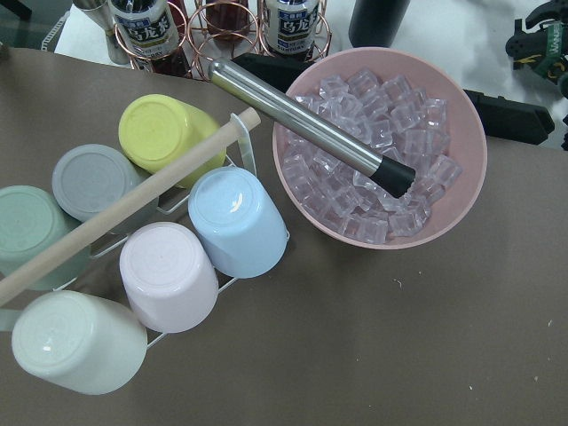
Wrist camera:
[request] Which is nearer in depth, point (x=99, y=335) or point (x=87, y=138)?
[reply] Point (x=99, y=335).
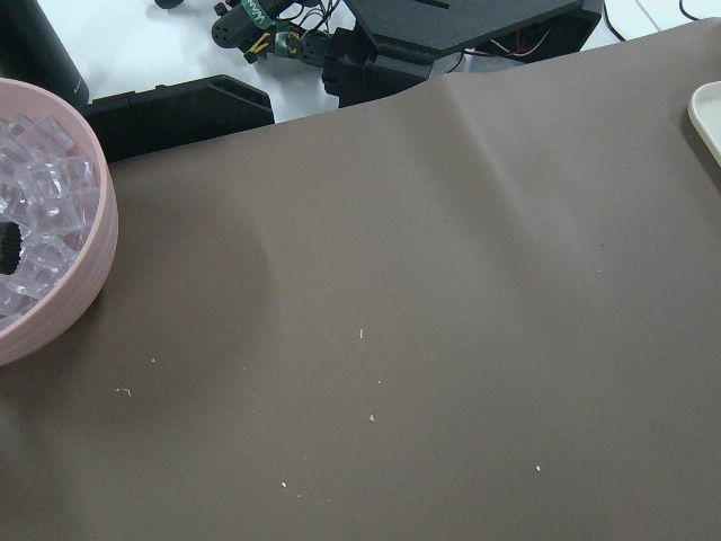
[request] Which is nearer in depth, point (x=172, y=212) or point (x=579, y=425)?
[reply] Point (x=579, y=425).
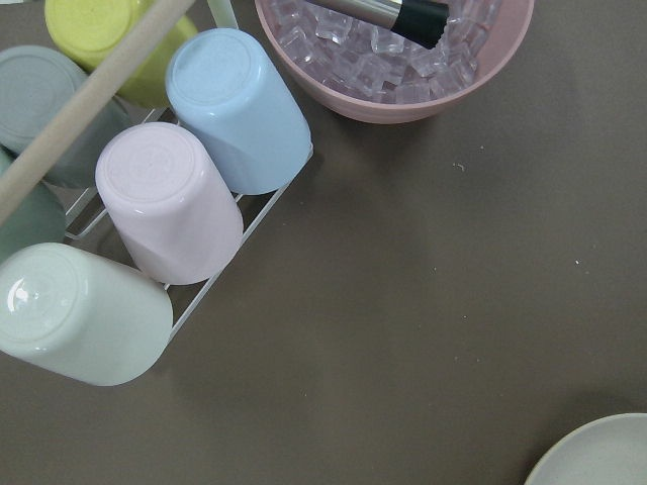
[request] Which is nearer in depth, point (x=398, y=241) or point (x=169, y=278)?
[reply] Point (x=169, y=278).
